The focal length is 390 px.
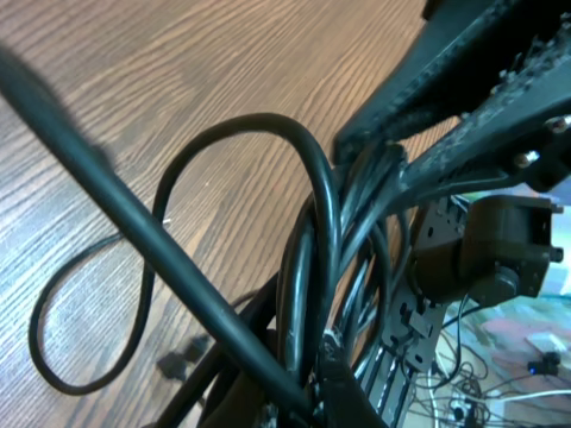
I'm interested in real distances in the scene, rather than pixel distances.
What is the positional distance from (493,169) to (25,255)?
0.315 meters

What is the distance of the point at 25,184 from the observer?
31.1 centimetres

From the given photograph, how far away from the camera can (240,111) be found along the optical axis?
427 millimetres

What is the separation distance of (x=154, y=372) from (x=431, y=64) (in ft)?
0.960

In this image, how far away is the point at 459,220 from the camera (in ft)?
1.619

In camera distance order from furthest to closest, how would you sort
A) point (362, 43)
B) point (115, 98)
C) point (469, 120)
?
point (362, 43), point (115, 98), point (469, 120)

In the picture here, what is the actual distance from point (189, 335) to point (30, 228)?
5.80 inches

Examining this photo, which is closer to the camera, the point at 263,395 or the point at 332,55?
the point at 263,395

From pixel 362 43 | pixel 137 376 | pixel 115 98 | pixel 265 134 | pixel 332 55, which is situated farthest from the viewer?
pixel 362 43

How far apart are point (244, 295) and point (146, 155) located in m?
0.158

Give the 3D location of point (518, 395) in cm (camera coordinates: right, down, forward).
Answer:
(90.1, 70.3, 143.8)

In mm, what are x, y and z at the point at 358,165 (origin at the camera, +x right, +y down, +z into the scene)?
(22, -14, 115)

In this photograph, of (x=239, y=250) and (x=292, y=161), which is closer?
(x=239, y=250)

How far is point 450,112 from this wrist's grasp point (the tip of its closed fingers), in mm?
113

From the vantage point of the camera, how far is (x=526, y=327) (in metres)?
1.332

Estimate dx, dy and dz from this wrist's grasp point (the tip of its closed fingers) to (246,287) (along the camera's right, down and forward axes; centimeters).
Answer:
(-4.0, 3.4, 26.8)

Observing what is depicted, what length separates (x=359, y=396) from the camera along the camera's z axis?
0.063 meters

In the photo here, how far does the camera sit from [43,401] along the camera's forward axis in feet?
0.886

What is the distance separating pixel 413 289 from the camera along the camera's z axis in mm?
404

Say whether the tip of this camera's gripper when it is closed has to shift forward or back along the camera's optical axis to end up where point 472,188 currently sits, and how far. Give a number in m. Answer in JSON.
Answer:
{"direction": "forward", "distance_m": 0.049}

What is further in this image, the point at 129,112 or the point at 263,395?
the point at 129,112

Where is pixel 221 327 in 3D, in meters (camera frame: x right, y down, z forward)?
(-0.012, 0.021, 0.072)

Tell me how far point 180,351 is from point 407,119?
0.266m

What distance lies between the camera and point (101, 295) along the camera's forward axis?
30.8 centimetres

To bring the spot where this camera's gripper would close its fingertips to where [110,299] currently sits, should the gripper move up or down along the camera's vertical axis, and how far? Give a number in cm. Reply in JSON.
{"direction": "down", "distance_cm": 3.3}

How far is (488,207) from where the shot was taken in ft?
1.089

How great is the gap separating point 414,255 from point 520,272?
0.421 feet
